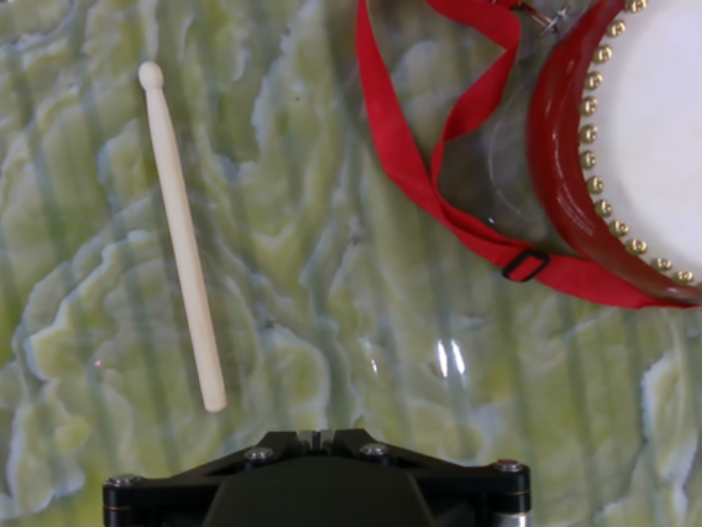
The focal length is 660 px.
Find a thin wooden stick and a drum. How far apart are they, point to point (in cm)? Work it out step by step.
Thin wooden stick: pixel (151, 73), depth ≈ 41.5 cm
Drum: pixel (655, 119), depth ≈ 31.5 cm
Offset across the image ≈ 27.1 cm
Depth offset = 41.5 - 31.5 = 10.0 cm
Straight-line distance = √(offset across the image² + depth offset²) = √(27.1² + 10.0²) = 28.9 cm
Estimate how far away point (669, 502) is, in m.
0.46
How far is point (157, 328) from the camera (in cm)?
44.6
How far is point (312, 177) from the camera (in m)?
0.43
